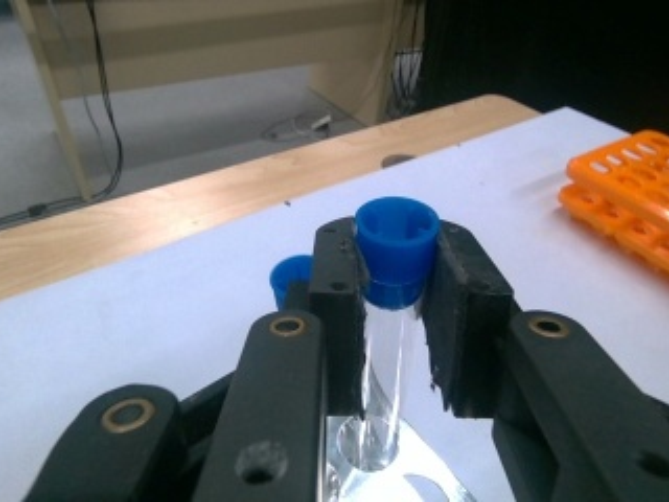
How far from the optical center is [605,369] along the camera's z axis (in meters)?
0.061

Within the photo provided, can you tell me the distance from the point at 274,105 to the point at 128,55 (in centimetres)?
82.7

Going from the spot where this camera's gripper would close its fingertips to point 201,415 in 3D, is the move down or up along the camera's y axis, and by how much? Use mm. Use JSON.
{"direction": "down", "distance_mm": 23}

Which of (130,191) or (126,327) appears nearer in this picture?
(126,327)

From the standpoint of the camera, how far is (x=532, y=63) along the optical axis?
3.998ft

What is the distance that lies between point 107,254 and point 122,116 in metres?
1.792

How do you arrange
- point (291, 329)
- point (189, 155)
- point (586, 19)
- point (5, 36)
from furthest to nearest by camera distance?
point (5, 36)
point (189, 155)
point (586, 19)
point (291, 329)

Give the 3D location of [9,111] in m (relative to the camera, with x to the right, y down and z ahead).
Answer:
(-1.343, -0.575, 1.885)

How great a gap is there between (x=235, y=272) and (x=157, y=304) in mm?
51

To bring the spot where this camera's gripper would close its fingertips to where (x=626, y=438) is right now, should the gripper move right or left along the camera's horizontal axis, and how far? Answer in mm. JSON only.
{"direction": "right", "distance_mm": 21}

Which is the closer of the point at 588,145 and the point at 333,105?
the point at 588,145

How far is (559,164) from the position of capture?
43.5 centimetres

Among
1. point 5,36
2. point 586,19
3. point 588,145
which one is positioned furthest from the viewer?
point 5,36

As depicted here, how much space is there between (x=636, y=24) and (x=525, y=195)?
0.887 m

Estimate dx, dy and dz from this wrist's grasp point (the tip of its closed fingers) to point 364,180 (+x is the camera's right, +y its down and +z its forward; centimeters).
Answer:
(1.4, -6.2, 27.9)

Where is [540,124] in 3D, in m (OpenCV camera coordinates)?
(0.231, -0.142, 0.502)

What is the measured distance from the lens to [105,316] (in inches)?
10.32

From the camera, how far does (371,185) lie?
386mm

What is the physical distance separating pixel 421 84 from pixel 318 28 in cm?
41.9

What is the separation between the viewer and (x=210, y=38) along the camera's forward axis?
1.378 m

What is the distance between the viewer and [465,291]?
7.9 cm

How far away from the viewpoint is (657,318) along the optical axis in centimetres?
28.8

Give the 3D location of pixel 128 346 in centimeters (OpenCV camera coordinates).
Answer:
(-11.2, 5.2, 24.8)

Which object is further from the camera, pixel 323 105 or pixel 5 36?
pixel 5 36

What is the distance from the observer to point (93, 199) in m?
1.444

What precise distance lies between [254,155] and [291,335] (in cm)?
169.9

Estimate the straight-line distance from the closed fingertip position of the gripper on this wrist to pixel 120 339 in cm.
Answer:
19.6
